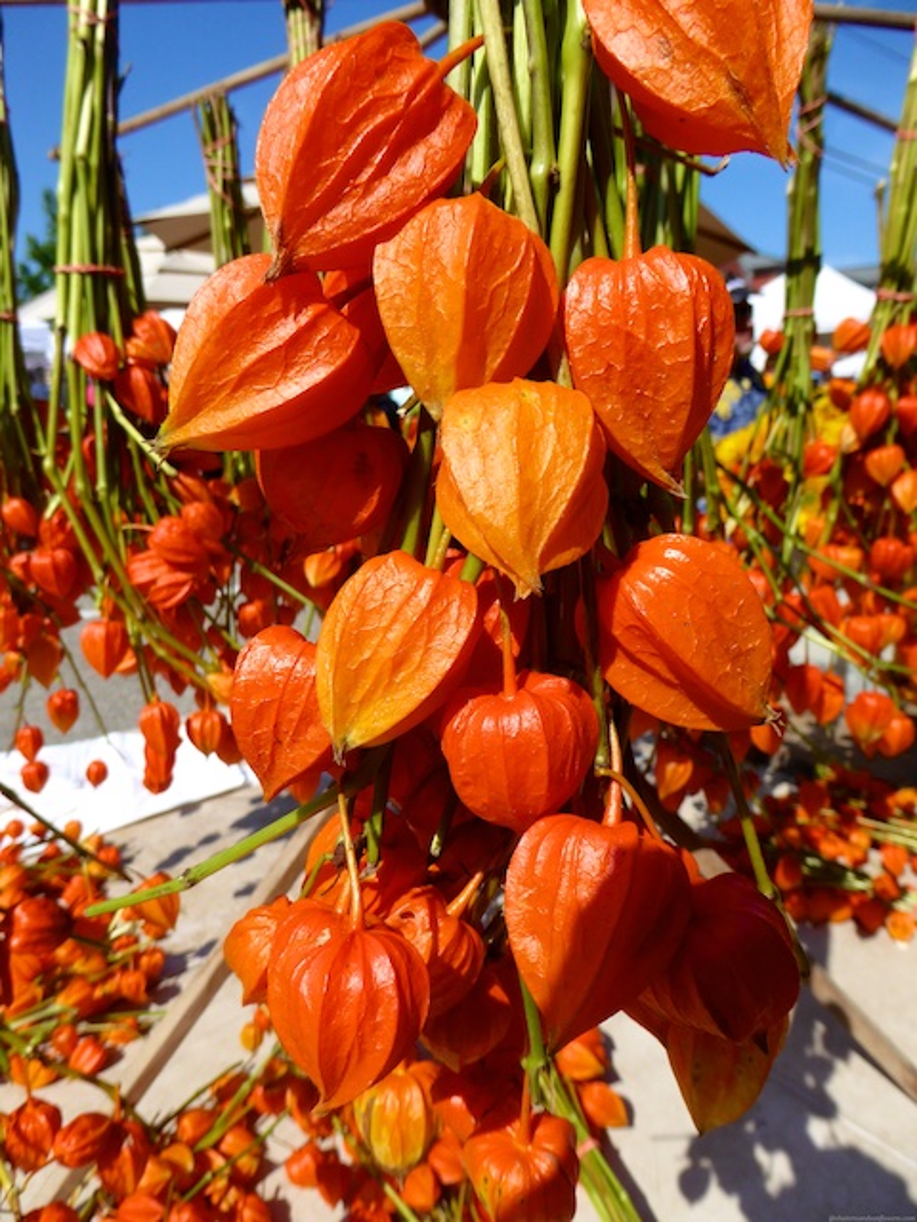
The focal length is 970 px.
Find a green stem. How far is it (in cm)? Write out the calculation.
Location: (224, 856)
Edge pixels: (86, 915), (337, 793)
Size in pixels = √((337 - 86)² + (915 - 793)²) = 279 px
Physical size ≈ 6.3 cm
Distance from the camera = focal length × physical size / size in pixels = 970 × 6.3 / 279 = 21.9 cm
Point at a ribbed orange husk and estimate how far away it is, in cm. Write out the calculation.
Location: (356, 147)
Edge pixels: (279, 268), (419, 44)
Size in pixels = √((419 - 279)² + (268 - 44)²) = 264 px
Physical size ≈ 5.6 cm
Distance from the camera = focal length × physical size / size in pixels = 970 × 5.6 / 264 = 20.6 cm
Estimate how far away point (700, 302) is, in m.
0.204
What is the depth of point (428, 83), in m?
0.209
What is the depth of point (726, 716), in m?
0.213
